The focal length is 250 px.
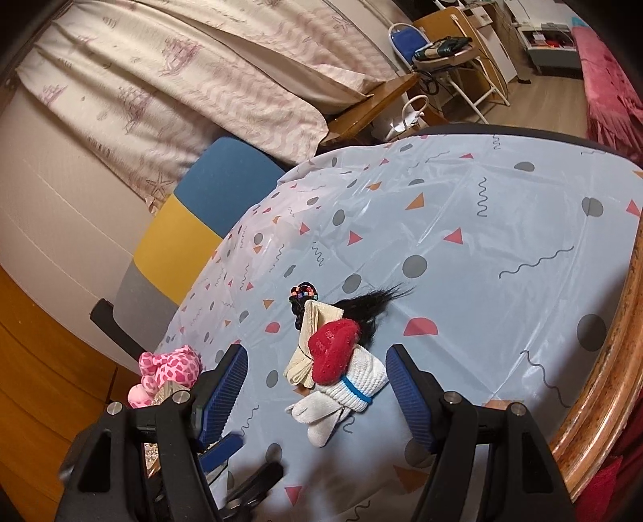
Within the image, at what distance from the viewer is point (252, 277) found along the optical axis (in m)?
0.546

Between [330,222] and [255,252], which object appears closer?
[330,222]

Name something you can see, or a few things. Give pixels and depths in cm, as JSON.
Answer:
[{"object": "patterned tablecloth", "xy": [461, 224], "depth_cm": 24.7}]

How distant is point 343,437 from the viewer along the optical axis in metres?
0.204

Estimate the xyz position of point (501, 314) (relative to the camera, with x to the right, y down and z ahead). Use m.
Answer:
(0.158, 0.029, 0.165)

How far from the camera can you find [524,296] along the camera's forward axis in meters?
0.155

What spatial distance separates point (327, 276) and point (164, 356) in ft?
1.273

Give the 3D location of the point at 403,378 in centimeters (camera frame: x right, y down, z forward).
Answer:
(3.5, 4.0, 9.0)

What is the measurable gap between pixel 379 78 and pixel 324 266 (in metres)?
1.136

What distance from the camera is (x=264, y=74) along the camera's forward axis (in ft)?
2.621

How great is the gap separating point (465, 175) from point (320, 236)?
0.267 metres

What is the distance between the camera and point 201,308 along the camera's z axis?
28.56 inches

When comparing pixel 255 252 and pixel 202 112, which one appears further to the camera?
pixel 202 112

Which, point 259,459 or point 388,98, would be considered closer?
point 259,459

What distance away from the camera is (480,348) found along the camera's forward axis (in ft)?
0.540

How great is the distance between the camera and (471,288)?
0.201m

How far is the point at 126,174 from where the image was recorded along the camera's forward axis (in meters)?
0.852

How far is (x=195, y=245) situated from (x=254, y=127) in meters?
0.543
